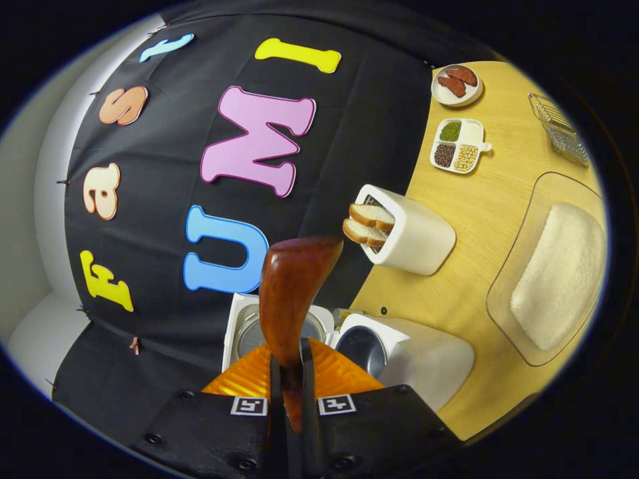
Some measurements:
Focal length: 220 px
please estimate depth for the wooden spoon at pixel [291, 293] 7.8 cm
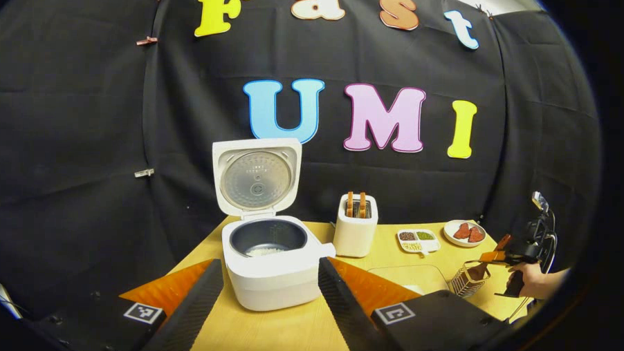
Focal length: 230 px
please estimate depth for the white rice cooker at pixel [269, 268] 36.1 cm
